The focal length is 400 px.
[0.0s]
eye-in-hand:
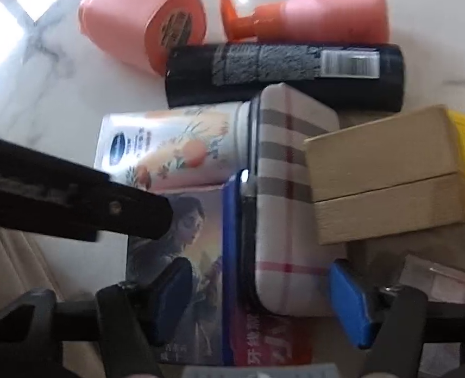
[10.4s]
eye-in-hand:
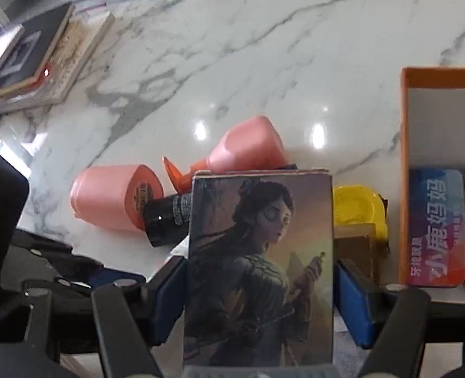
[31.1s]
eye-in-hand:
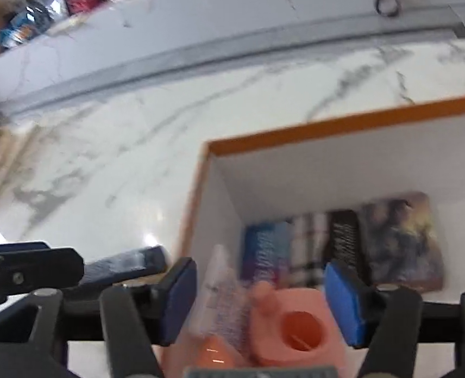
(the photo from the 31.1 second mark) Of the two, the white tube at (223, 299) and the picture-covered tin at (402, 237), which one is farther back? The picture-covered tin is deeper.
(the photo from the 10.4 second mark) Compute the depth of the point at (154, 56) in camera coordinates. About 54.1 cm from the camera.
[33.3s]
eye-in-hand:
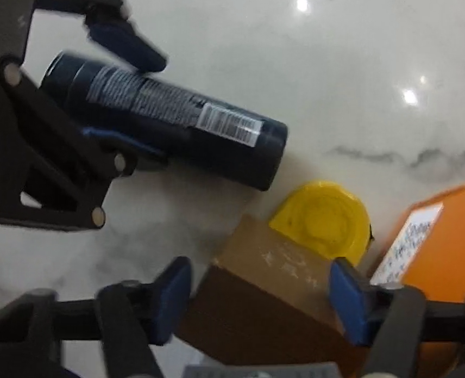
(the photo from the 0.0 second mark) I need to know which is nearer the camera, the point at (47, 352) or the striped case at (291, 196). The point at (47, 352) is closer.
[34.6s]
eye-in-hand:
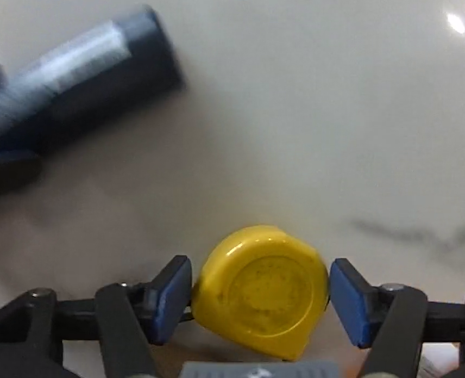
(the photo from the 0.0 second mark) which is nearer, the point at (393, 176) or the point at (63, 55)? The nearer one is the point at (393, 176).
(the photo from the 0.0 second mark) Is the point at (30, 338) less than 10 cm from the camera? Yep.
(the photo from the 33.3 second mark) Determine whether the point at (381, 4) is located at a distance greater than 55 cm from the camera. Nope.
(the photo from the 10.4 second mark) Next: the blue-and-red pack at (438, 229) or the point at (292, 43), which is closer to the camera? Should be the blue-and-red pack at (438, 229).
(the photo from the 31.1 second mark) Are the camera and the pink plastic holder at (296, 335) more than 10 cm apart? Yep.
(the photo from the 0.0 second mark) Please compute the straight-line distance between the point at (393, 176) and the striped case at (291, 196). About 4.4 cm, straight-line.
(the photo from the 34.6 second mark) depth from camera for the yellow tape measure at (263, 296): About 13.5 cm.
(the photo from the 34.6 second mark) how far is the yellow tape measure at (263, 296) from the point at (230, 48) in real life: Around 9.3 cm, point to point.
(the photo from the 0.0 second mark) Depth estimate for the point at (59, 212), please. I'd say 10.6 cm.
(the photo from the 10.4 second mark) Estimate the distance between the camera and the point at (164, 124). That's 45.0 cm.
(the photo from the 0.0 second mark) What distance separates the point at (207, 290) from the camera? Looks like 18.4 cm.
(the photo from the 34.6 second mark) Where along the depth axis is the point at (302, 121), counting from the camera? It's roughly 15.1 cm from the lens.
